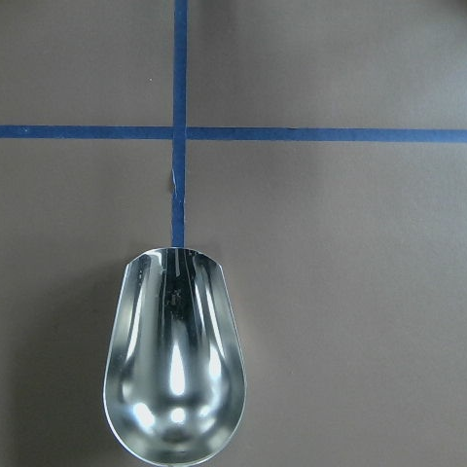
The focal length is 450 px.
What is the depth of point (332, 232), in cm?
34.9
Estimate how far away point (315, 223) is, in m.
0.349
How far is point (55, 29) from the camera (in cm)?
34.9
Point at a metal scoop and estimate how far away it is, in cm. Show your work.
Position in the image: (175, 379)
Edges: (110, 349), (242, 365)
Size in pixels = sqrt((242 - 110)^2 + (365 - 349)^2) = 133 px
True size: about 9.4 cm
Distance = focal length * true size / size in pixels = 450 * 9.4 / 133 = 31.8 cm
